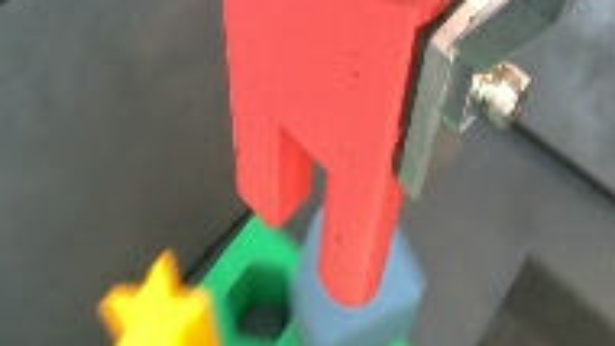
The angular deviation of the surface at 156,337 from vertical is 89°.
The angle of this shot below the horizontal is 52°.
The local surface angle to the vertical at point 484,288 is 90°.
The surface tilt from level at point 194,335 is 88°.
